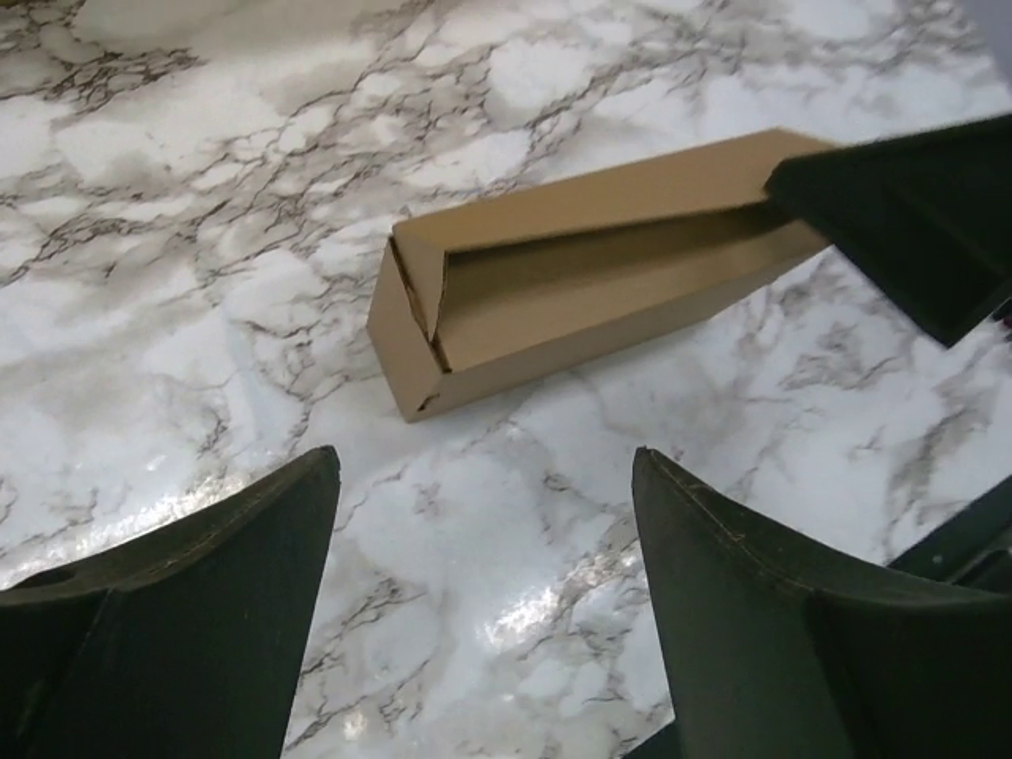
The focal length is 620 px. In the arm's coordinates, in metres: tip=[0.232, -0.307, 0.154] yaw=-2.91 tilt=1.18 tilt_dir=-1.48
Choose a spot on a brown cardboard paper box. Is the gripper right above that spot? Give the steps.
Brown cardboard paper box: pixel (503, 291)
Going straight down, the gripper lands at: (398, 510)
Gap right in the image ≈ 0.020 m
Gap up in the image ≈ 0.068 m
Image right, in the arm's axes = (cos(yaw), sin(yaw)) = (cos(-2.91), sin(-2.91)) = (-0.973, -0.230)
Image up, in the arm's axes = (-sin(yaw), cos(yaw)) = (0.230, -0.973)
Move = gap right * image right + gap up * image up = 0.020 * (-0.973, -0.230) + 0.068 * (0.230, -0.973) = (-0.004, -0.071) m
New position = tip + move = (0.232, -0.307) + (-0.004, -0.071) = (0.228, -0.378) m
Distance to move = sqrt((-0.004)^2 + (-0.071)^2) = 0.071 m
Lined up (within 0.02 m)? 0.071 >= 0.02, so no
